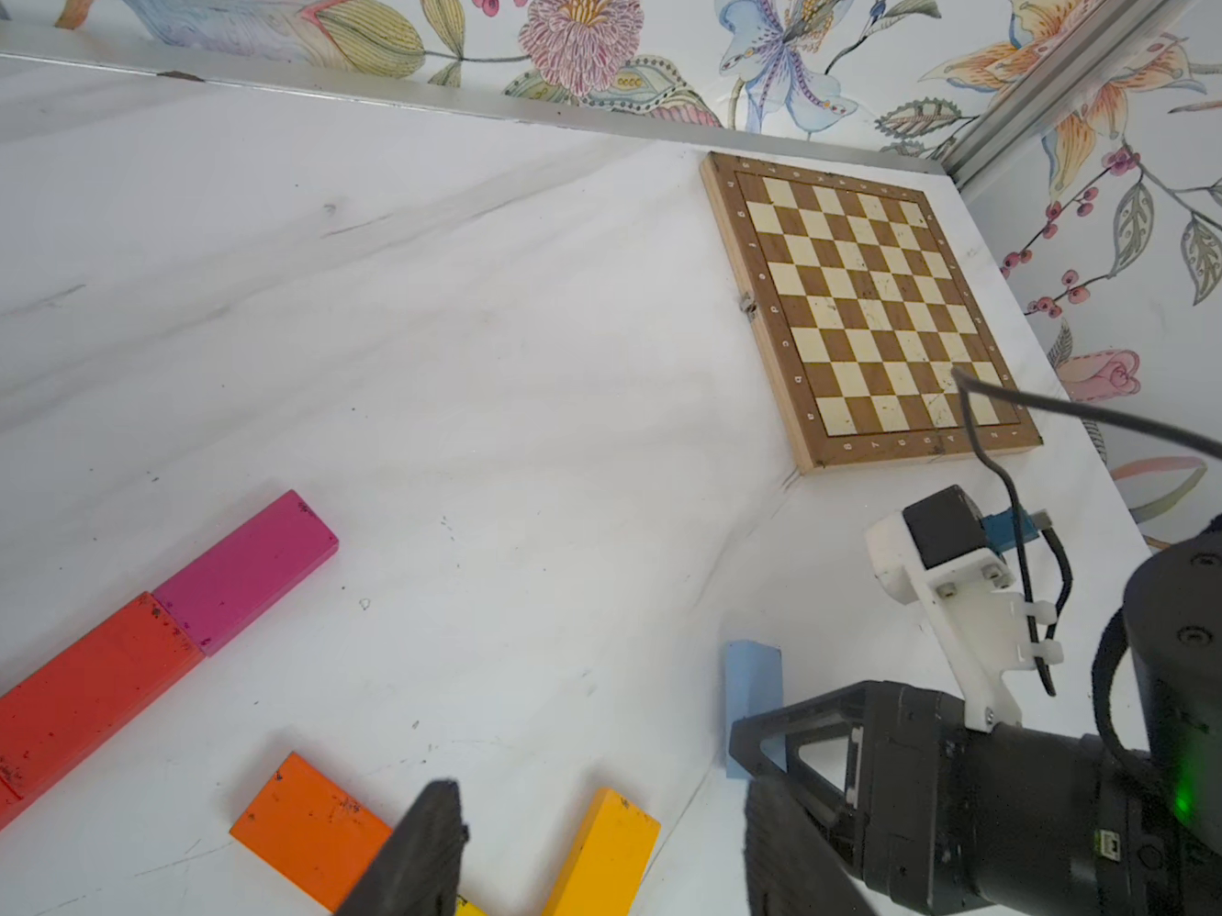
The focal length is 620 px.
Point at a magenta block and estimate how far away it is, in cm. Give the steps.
Pixel: (237, 580)
Edge pixels: (222, 539), (275, 601)
Apparent span = √((275 − 222)² + (601 − 539)²) = 82 px
Physical span ≈ 3.0 cm
Distance = focal length × physical span ÷ apparent span = 620 × 3.0 ÷ 82 = 22.7 cm
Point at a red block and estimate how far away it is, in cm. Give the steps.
Pixel: (65, 709)
Edge pixels: (53, 658), (113, 733)
Apparent span = √((113 − 53)² + (733 − 658)²) = 96 px
Physical span ≈ 3.1 cm
Distance = focal length × physical span ÷ apparent span = 620 × 3.1 ÷ 96 = 20.0 cm
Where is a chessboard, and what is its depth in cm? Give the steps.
Pixel: (867, 319)
Edge pixels: (821, 172), (917, 457)
Apparent span = √((917 − 821)² + (457 − 172)²) = 301 px
Physical span ≈ 23.6 cm
Distance = focal length × physical span ÷ apparent span = 620 × 23.6 ÷ 301 = 48.6 cm
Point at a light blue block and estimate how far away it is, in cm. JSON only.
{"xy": [751, 660], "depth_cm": 31.0}
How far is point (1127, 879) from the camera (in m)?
0.173
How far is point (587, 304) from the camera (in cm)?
37.6
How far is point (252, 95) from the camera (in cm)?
33.9
